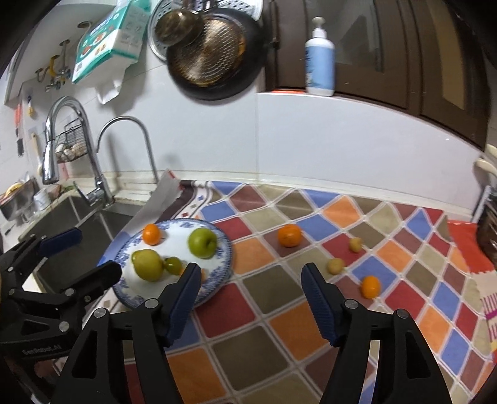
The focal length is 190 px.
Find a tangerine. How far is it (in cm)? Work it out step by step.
Pixel: (289, 235)
Edge pixels: (277, 238), (302, 233)
Size in the image = √((302 - 277)² + (238 - 233)²) = 25 px
Real size ≈ 4.3 cm
Distance from the camera = focal length · real size / size in the image = 190 · 4.3 / 25 = 32.7 cm
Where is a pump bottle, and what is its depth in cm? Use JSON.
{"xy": [320, 59], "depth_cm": 26.8}
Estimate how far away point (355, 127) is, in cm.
32.5
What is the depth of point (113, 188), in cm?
57.0
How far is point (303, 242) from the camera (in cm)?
33.3
